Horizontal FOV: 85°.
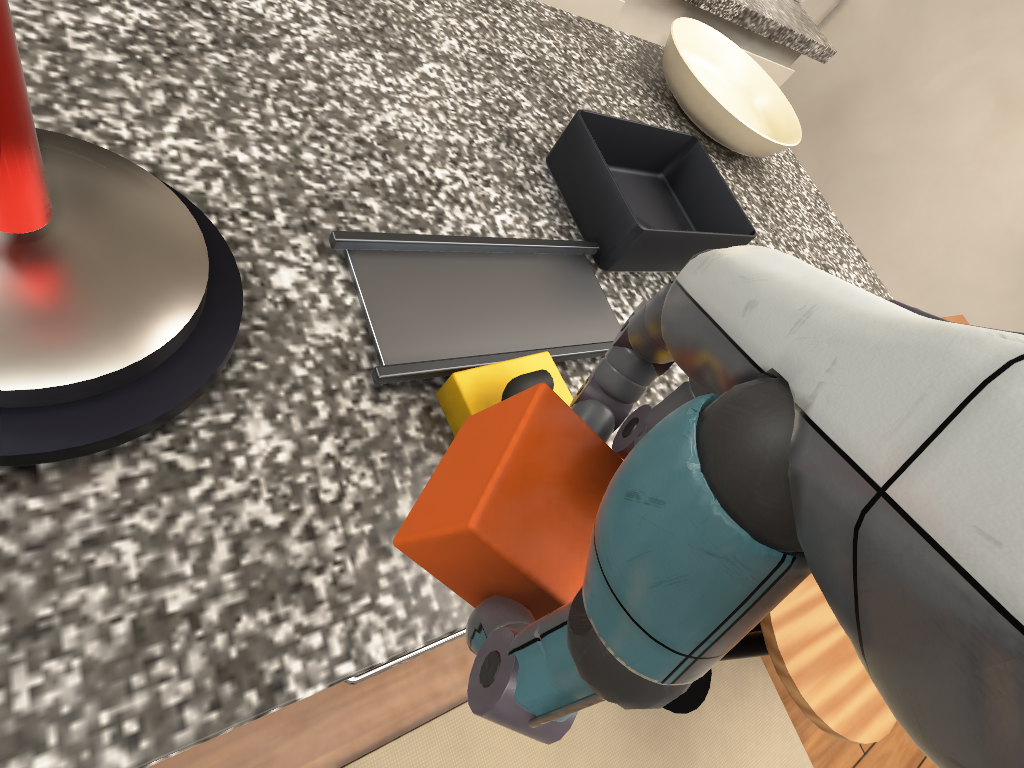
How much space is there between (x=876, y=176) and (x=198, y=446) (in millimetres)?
2825

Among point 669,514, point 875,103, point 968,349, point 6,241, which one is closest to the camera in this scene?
point 968,349

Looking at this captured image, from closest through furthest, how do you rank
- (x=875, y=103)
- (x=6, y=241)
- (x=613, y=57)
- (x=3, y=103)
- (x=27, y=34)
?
(x=3, y=103)
(x=6, y=241)
(x=27, y=34)
(x=613, y=57)
(x=875, y=103)

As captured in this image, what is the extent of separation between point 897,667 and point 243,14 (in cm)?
55.6

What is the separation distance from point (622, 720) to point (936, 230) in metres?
2.193

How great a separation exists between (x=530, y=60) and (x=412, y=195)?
31.1cm

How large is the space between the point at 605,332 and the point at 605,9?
1.032 metres

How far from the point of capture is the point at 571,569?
17.1 centimetres

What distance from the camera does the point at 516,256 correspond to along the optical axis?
0.449m

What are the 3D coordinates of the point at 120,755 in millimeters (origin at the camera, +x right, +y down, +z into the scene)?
(-149, 142, 212)

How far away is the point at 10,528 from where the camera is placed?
0.744 ft

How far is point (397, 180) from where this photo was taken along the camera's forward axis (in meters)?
0.433

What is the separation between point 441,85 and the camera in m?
0.522

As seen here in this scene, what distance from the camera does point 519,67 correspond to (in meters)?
0.610

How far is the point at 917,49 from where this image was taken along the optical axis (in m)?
2.181

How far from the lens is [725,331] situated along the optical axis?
113 millimetres

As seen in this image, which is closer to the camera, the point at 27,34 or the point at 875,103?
the point at 27,34

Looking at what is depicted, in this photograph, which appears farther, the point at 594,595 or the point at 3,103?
the point at 3,103

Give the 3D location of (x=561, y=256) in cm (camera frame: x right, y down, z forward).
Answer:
(4.3, -11.0, 47.8)

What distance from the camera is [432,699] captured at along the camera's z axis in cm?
112.4

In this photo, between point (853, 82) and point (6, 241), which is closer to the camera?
point (6, 241)

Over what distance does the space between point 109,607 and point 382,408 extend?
0.157 meters

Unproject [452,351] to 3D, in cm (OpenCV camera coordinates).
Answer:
(-4.0, -2.2, 37.2)
